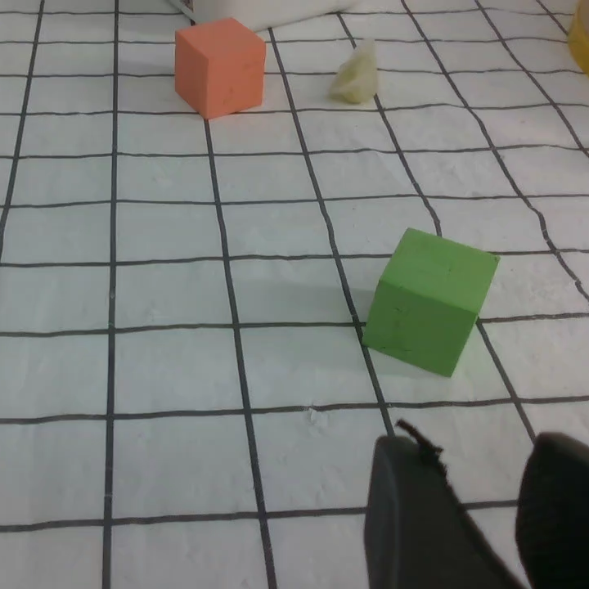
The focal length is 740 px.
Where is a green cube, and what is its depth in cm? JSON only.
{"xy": [429, 302], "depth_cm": 27.7}
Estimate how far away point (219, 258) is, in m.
0.35
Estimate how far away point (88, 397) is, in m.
0.29
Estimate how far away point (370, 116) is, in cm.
44.7
